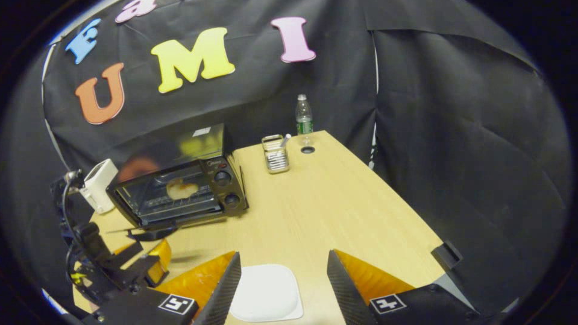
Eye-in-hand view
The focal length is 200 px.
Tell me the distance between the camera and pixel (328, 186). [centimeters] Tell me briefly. 52.4 centimetres, roughly.
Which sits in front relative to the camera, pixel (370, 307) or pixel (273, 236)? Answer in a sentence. Pixel (370, 307) is nearer the lens.
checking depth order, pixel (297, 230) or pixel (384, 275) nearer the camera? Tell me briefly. Going with pixel (384, 275).
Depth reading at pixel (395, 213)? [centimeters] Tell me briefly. Roughly 39.8 centimetres.
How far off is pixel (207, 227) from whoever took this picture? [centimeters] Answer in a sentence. The camera is 42.2 centimetres from pixel (207, 227).
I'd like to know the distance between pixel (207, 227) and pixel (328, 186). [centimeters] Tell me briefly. Roughly 34.2 centimetres in a straight line.
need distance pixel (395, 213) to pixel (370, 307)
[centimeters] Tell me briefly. About 41.1 centimetres.
